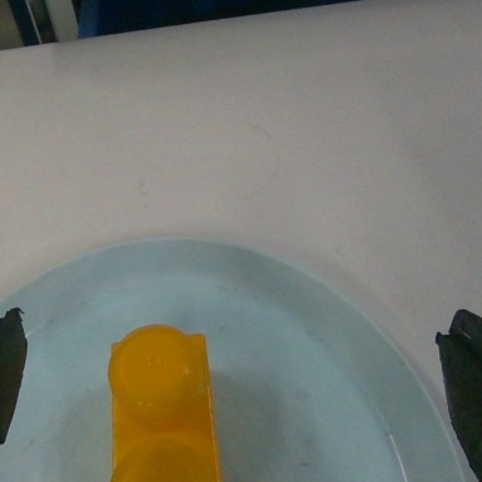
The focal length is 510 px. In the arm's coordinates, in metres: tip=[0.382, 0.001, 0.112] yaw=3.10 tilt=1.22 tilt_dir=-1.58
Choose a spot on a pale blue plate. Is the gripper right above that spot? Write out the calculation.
Pale blue plate: at (326, 414)
Where the gripper would land: (236, 464)
Gap right in the picture ≈ 0.034 m
Gap up in the picture ≈ 0.015 m
Picture right, in the arm's axes = (cos(yaw), sin(yaw)) = (cos(3.10), sin(3.10)) = (-0.999, 0.042)
Picture up, in the arm's axes = (-sin(yaw), cos(yaw)) = (-0.042, -0.999)
Move = gap right * picture right + gap up * picture up = 0.034 * (-0.999, 0.042) + 0.015 * (-0.042, -0.999) = (-0.035, -0.014) m
New position = tip + move = (0.382, 0.001) + (-0.035, -0.014) = (0.347, -0.013) m
Length of the move = sqrt((-0.035)^2 + (-0.014)^2) = 0.038 m
Lined up (within 0.02 m)? 0.038 >= 0.02, so no
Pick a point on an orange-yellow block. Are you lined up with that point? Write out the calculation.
Orange-yellow block: at (164, 425)
Where the gripper would land: (236, 464)
Gap right in the picture ≈ -0.019 m
Gap up in the picture ≈ -0.001 m
Picture right, in the arm's axes = (cos(yaw), sin(yaw)) = (cos(3.10), sin(3.10)) = (-0.999, 0.042)
Picture up, in the arm's axes = (-sin(yaw), cos(yaw)) = (-0.042, -0.999)
Move = gap right * picture right + gap up * picture up = -0.019 * (-0.999, 0.042) + (-0.001) * (-0.042, -0.999) = (0.019, 0.000) m
New position = tip + move = (0.382, 0.001) + (0.019, 0.000) = (0.401, 0.001) m
Length of the move = sqrt(0.019^2 + 0.000^2) = 0.019 m
Lined up (within 0.02 m)? 0.019 < 0.02, so yes
